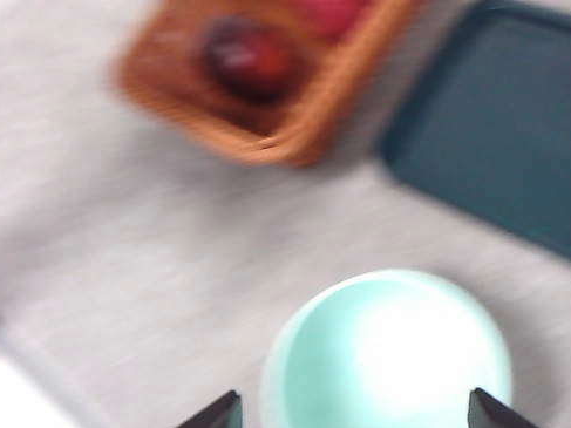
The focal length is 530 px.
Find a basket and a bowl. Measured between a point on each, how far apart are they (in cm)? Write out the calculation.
Basket: pixel (280, 136), depth ≈ 32.7 cm
Bowl: pixel (386, 394), depth ≈ 31.1 cm
Difference across the image ≈ 16.9 cm
Depth difference = 32.7 − 31.1 = 1.6 cm
Straight-line distance = √(difference across the image² + depth difference²) = √(16.9² + 1.6²) = 17.0 cm
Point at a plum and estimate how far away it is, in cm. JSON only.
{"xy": [251, 60], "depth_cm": 37.9}
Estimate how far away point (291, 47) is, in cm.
42.7
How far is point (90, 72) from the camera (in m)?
0.51
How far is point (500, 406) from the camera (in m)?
0.11
